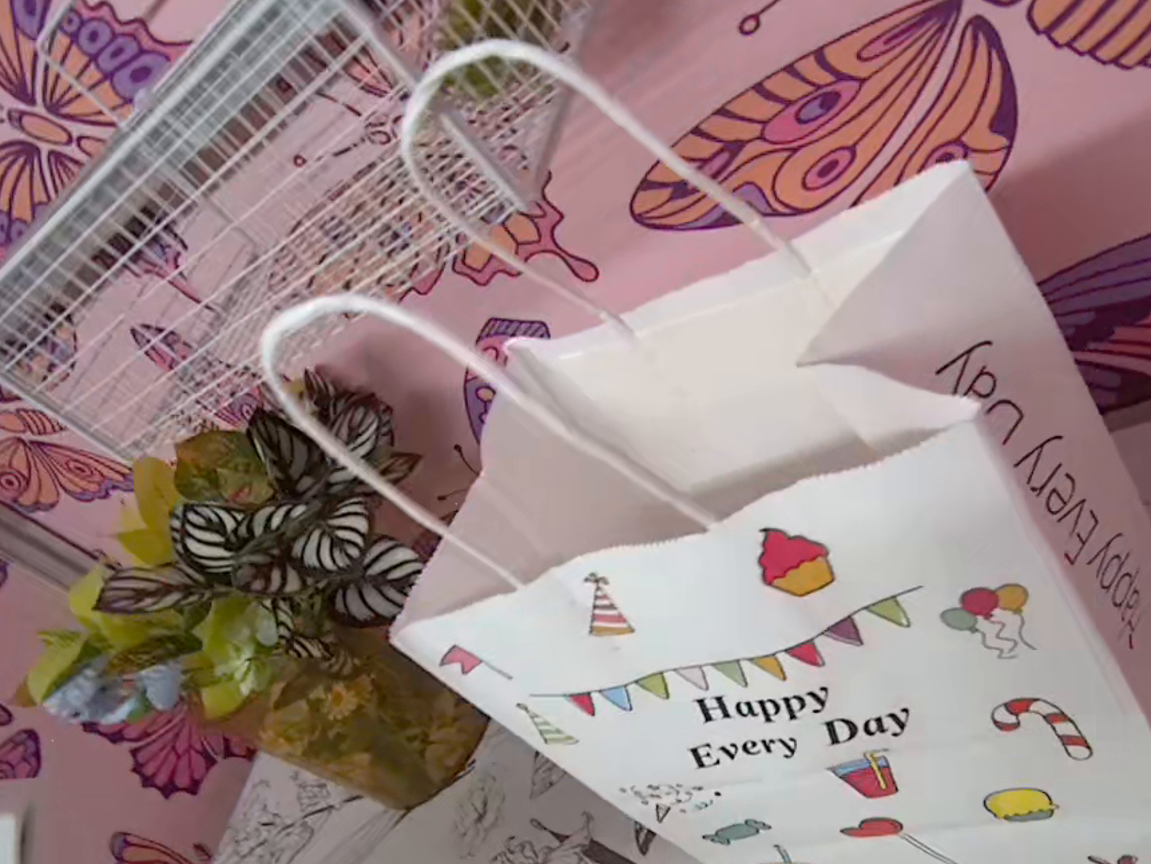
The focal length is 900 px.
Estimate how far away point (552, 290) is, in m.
0.54
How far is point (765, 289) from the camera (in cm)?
30.1
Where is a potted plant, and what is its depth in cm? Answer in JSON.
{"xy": [261, 678], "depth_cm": 60.8}
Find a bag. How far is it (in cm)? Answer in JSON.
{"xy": [822, 617], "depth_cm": 26.5}
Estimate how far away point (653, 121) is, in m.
0.45
